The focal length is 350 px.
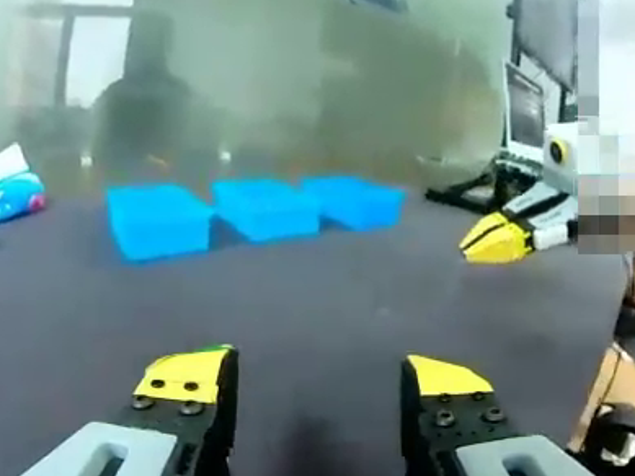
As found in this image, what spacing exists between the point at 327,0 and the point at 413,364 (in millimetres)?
829

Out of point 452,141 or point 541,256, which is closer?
point 541,256

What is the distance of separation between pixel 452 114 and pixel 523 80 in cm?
30.4

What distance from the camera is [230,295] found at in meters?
0.328

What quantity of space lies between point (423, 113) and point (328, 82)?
37.1 cm

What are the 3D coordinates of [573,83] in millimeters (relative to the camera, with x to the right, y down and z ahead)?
(917, -528, 891)

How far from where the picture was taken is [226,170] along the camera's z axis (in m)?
0.707

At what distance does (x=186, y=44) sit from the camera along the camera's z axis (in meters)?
0.558

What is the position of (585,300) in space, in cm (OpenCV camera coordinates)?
(35.6, 9.3, 35.7)

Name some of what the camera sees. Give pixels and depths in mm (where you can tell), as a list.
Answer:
- tissue pack [4, 176]
- dark table [330, 304]: 335 mm

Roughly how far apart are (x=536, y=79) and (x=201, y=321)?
1.150 metres

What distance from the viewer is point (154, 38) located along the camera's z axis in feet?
1.693

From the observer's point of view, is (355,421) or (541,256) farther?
(541,256)

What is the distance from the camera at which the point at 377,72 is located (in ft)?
2.742

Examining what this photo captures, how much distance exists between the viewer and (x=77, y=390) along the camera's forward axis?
0.173 metres

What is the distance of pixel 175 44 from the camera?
54.5cm

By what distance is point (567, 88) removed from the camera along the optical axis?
876mm

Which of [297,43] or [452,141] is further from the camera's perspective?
[452,141]
